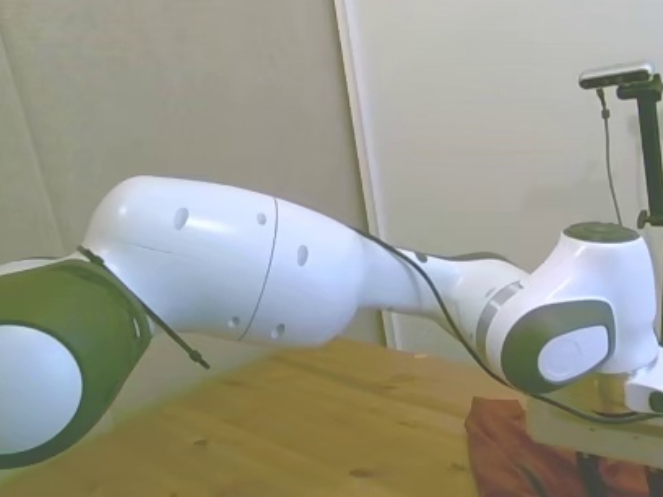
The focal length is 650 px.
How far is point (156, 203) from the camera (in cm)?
41.7
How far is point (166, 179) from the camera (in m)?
0.439
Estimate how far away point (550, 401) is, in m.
0.687
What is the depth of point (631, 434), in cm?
64.8
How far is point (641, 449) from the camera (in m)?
0.649
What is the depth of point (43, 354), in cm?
33.8
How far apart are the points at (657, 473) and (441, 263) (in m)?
0.307
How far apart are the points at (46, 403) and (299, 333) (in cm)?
16.5
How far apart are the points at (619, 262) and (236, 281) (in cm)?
32.5
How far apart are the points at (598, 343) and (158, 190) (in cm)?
36.9
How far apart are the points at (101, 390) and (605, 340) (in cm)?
39.2
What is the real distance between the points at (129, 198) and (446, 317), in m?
0.326
